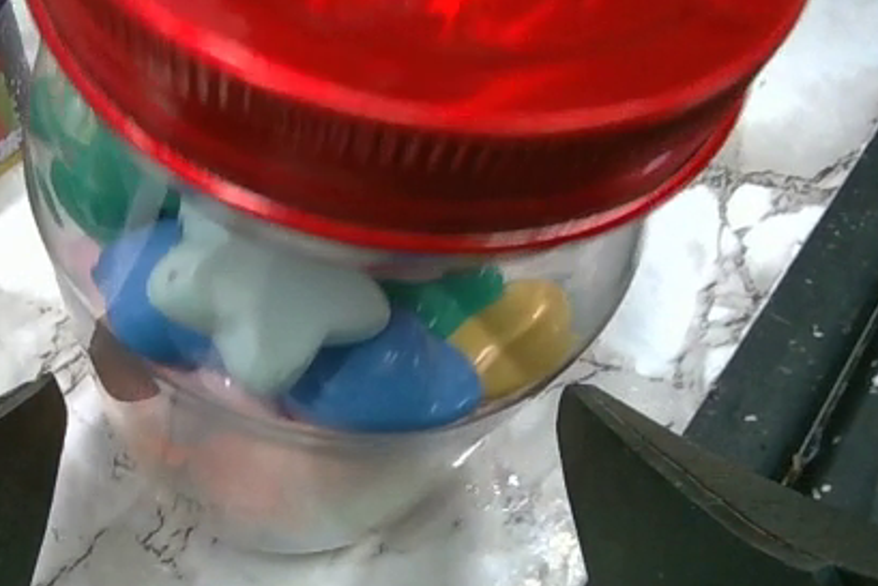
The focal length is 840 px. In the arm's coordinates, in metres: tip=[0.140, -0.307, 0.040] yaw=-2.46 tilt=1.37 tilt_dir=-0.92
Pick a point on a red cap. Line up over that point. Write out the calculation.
Red cap: at (404, 9)
Where the gripper would land: (308, 404)
Offset right in the image ≈ -0.004 m
Offset up in the image ≈ -0.012 m (measured in the arm's xy plane; from this camera angle, the point appears above the landing spot)
Image right, in the arm's axes = (cos(yaw), sin(yaw)) = (cos(-2.46), sin(-2.46)) = (-0.777, -0.630)
Image up, in the arm's axes = (-sin(yaw), cos(yaw)) = (0.630, -0.777)
Move = offset right × image right + offset up × image up = -0.004 × (-0.777, -0.630) + (-0.012) × (0.630, -0.777) = (-0.004, 0.012) m
Goal = tip + move = (0.140, -0.307) + (-0.004, 0.012) = (0.136, -0.295) m
Length of the move = √((-0.004)² + 0.012²) = 0.013 m
Lined up already (within 0.02 m)? 0.013 < 0.02, so yes
